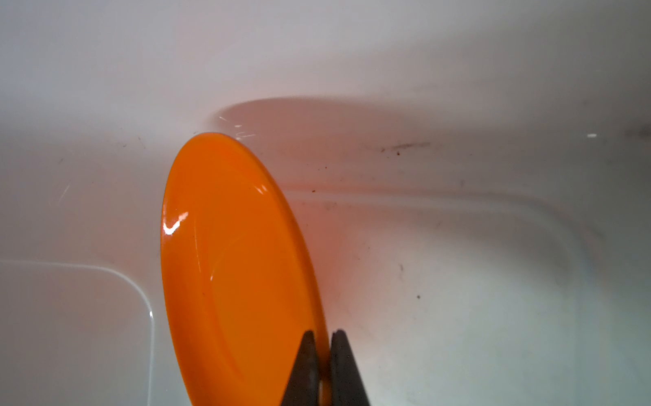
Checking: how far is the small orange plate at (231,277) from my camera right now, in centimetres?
That's 14 cm.

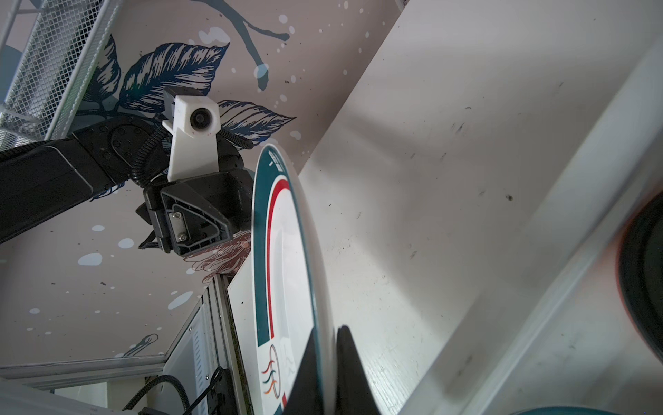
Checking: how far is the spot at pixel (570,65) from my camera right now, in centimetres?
That's 23 cm.

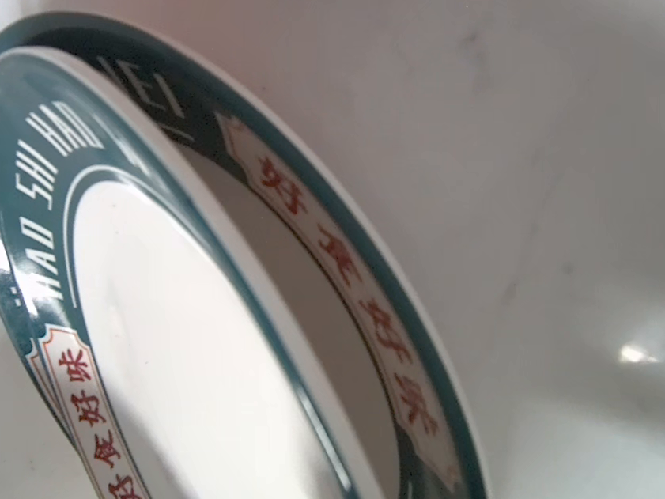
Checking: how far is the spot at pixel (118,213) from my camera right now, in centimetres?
That's 12 cm.

